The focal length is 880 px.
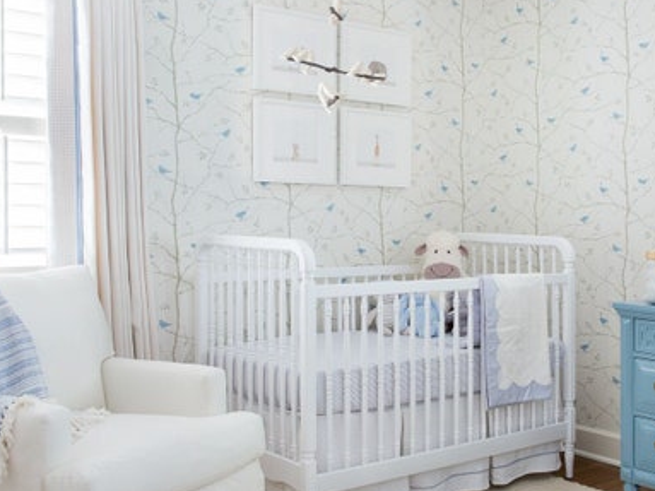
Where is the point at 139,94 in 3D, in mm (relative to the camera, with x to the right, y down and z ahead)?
(-684, -556, 3378)

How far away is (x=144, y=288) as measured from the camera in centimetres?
338

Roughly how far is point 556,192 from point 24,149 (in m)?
2.34

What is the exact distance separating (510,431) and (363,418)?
757 mm

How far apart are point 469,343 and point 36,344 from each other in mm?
1517

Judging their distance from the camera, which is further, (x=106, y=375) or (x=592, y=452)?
(x=592, y=452)

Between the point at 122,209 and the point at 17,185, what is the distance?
0.36 meters

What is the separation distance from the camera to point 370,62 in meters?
4.15

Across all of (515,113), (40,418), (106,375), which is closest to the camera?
(40,418)

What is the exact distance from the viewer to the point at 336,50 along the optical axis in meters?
4.04

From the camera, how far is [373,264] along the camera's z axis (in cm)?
421

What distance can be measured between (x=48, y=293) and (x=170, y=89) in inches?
39.8

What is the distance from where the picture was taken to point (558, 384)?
3660mm

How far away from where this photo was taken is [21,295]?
2908 millimetres

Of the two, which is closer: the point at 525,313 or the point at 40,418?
the point at 40,418

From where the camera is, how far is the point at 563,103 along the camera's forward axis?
163 inches

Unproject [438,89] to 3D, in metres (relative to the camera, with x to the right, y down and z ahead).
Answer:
(0.57, -0.79, 4.46)

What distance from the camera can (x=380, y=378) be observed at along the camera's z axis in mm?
3115

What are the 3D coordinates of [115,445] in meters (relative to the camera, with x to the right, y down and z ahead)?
(-0.56, 0.53, 2.44)

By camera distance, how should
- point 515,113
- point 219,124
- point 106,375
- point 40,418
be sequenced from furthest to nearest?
point 515,113 → point 219,124 → point 106,375 → point 40,418

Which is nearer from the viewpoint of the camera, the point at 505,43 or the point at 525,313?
the point at 525,313

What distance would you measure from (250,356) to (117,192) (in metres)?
0.76

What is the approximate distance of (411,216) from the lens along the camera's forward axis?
436 centimetres
